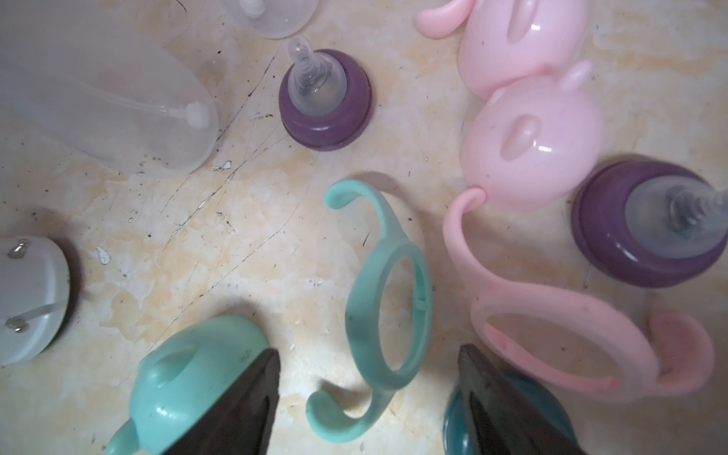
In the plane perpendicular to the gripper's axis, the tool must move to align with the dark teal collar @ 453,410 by five centimetres to the right and six centimetres down.
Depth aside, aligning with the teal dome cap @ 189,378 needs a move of nine centimetres to the left and three centimetres down.
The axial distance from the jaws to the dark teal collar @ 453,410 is two centimetres.
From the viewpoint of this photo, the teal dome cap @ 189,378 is thirteen centimetres away.
